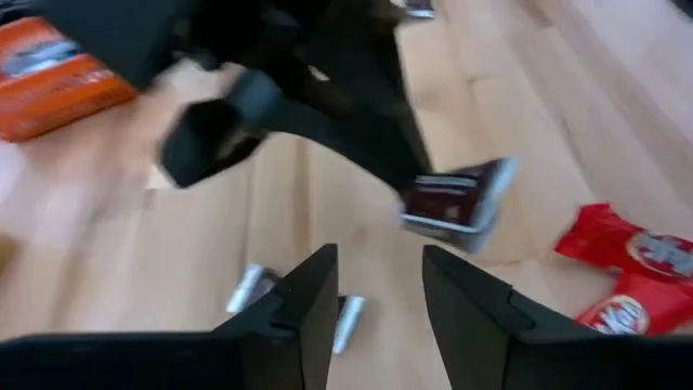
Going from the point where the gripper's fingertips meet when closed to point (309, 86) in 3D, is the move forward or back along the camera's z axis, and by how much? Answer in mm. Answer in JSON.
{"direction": "forward", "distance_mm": 41}

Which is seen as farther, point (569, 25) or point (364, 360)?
point (569, 25)

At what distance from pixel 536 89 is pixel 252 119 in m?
0.224

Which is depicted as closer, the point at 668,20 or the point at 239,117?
the point at 239,117

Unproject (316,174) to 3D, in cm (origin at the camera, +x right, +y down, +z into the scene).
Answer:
(-2.4, -1.7, 25.4)

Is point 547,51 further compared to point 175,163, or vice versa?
point 547,51

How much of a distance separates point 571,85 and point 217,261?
286mm

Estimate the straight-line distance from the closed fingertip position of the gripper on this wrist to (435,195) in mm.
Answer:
38

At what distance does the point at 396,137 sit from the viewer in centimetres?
14.3

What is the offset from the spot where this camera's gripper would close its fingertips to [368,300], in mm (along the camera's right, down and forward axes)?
(1, 39, 90)

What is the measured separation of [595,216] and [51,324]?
0.330 meters

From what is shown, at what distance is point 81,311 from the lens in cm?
22.5

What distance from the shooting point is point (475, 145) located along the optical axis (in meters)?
0.246

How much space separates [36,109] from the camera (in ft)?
1.014

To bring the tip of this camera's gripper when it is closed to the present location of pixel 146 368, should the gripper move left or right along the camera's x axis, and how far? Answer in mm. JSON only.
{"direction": "left", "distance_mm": 31}

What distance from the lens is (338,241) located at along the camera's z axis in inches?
8.80

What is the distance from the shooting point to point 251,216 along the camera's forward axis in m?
0.244

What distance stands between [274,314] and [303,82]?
0.112 metres

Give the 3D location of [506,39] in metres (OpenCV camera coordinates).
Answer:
(0.136, -0.138, 0.301)

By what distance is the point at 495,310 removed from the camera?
2.60 inches

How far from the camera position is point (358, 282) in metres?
0.207

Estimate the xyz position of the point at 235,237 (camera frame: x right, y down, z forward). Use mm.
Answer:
(-77, 26, 237)

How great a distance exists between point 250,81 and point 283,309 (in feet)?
0.341

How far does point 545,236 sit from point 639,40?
20.1cm

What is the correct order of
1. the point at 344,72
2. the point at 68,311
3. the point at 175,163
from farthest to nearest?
1. the point at 68,311
2. the point at 175,163
3. the point at 344,72

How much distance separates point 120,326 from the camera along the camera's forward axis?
0.707 feet

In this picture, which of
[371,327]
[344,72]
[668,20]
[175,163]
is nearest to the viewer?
[344,72]
